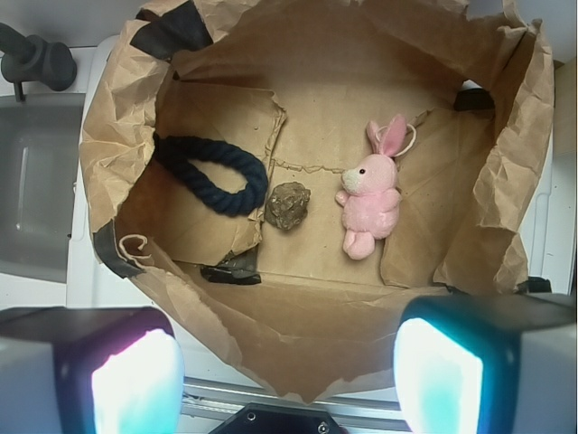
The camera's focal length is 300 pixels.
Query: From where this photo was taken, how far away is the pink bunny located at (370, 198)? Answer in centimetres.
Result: I'd say 21.6 centimetres.
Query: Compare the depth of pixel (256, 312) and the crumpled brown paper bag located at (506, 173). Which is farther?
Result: That would be pixel (256, 312).
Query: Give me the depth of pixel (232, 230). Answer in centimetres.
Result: About 24.3 centimetres from the camera.
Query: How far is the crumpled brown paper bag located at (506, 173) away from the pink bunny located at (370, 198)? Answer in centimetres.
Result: Best guess: 8.8 centimetres.
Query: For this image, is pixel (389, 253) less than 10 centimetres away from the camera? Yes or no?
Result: no
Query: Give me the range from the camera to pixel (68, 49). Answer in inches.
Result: Somewhere near 10.1 inches.
